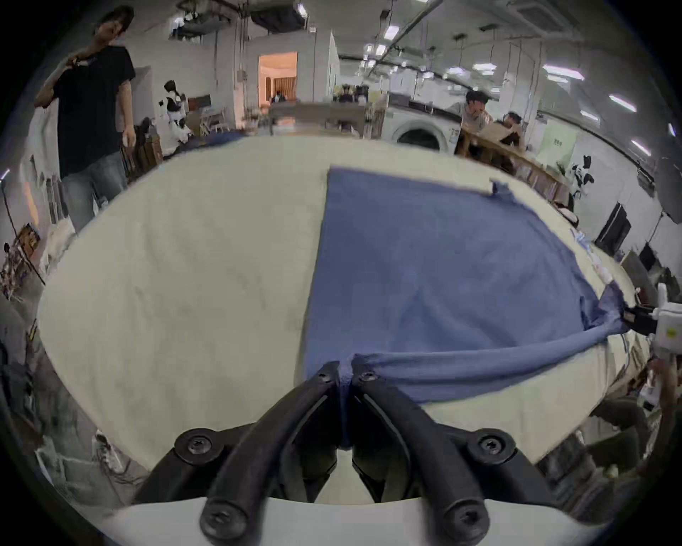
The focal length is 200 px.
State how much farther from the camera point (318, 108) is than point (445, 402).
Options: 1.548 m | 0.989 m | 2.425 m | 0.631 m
0.989 m
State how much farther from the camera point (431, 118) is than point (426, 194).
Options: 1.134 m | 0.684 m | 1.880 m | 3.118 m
0.684 m
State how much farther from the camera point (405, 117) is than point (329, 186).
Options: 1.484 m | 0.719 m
0.719 m
